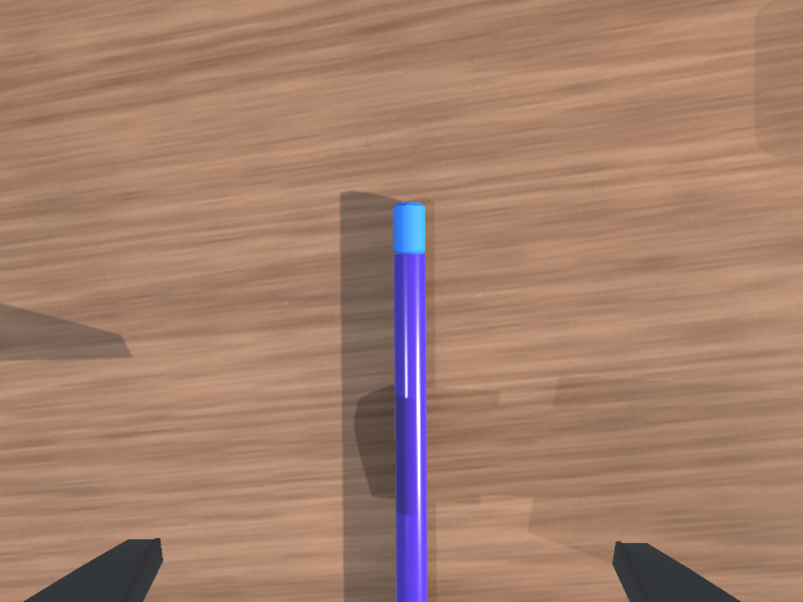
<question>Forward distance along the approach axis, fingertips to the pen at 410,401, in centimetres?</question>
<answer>5.8 cm</answer>
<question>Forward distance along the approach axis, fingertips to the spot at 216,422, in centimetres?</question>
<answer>7.0 cm</answer>
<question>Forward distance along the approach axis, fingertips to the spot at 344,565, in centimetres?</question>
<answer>5.4 cm</answer>
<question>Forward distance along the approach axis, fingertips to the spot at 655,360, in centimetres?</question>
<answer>6.2 cm</answer>
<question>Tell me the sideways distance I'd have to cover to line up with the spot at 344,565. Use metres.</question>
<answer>0.014 m left</answer>
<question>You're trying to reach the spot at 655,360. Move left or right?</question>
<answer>Right</answer>
